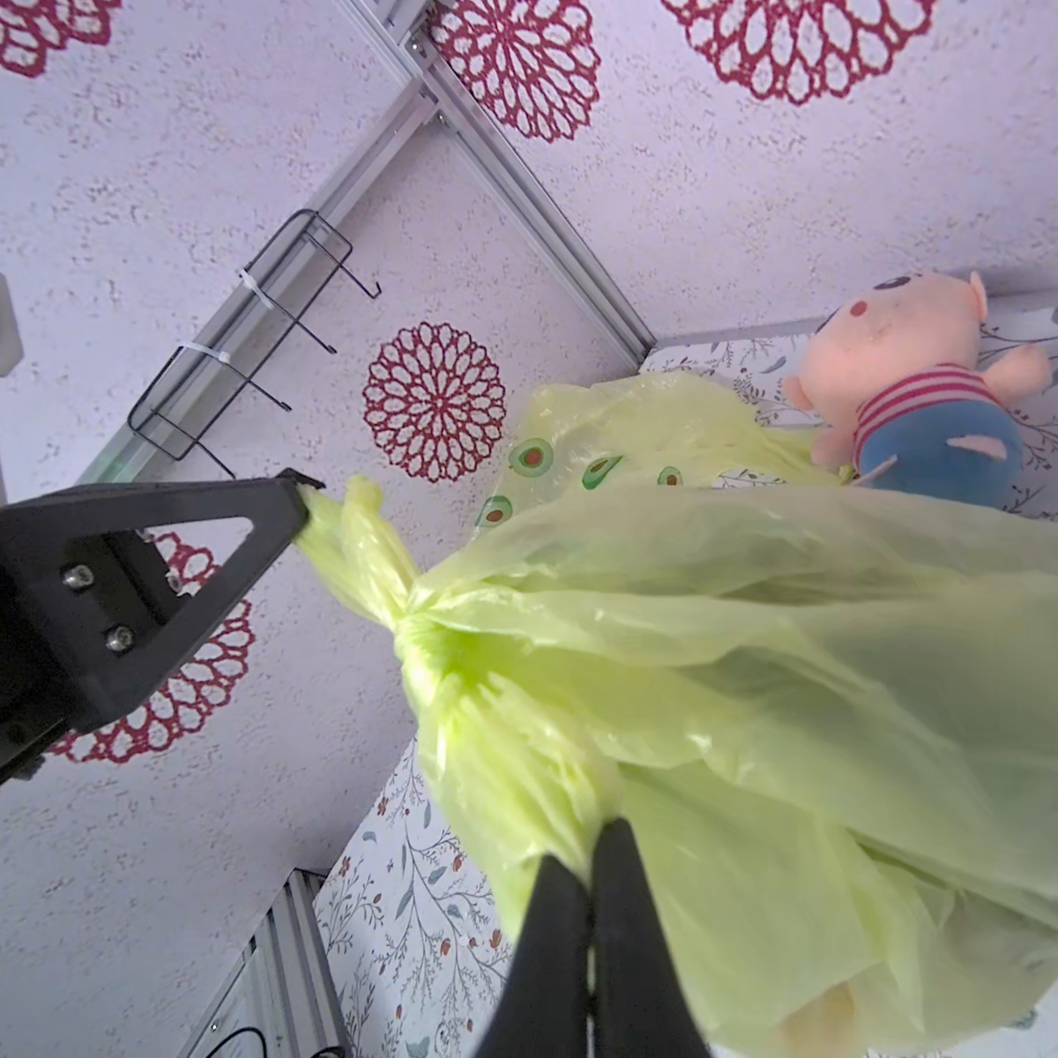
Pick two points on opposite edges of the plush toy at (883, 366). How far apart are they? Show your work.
Actual size ~ 12.7 cm
Endpoints: (810, 342), (1007, 409)
Size in pixels = sqrt((1007 - 810)**2 + (409 - 342)**2) = 208 px
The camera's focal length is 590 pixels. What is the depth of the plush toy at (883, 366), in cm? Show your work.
Depth = focal length * actual size / size in pixels = 590 * 12.7 / 208 = 36.0 cm
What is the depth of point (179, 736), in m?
0.592
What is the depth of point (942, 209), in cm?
45.2
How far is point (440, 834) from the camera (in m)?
0.547
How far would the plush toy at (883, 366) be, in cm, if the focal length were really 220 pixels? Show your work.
Depth = focal length * actual size / size in pixels = 220 * 12.7 / 208 = 13.4 cm
